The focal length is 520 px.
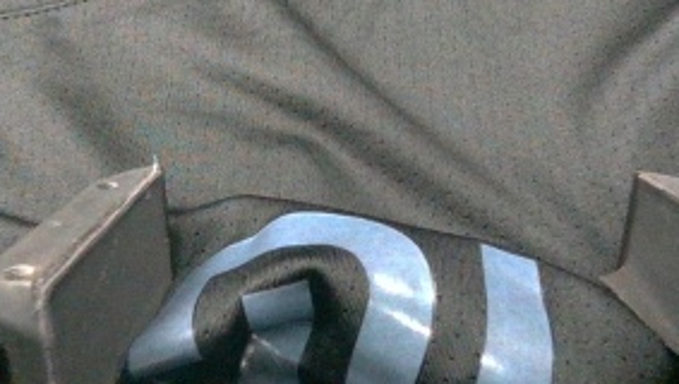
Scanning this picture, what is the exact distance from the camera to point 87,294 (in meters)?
0.070

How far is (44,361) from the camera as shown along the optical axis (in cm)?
6.3

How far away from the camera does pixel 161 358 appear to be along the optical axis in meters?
0.085

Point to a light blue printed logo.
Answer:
(368, 339)

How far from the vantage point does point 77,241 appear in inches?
2.75

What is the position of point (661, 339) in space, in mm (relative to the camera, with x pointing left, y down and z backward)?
(-53, 24, -87)

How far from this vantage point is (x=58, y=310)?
6.5cm

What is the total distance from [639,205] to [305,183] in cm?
10.5

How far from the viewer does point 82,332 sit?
2.74 inches

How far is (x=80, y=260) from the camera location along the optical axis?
6.8 centimetres

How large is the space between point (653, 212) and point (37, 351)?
0.306ft

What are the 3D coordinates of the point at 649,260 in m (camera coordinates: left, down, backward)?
(-0.053, 0.012, -0.089)

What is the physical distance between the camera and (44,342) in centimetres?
6.3
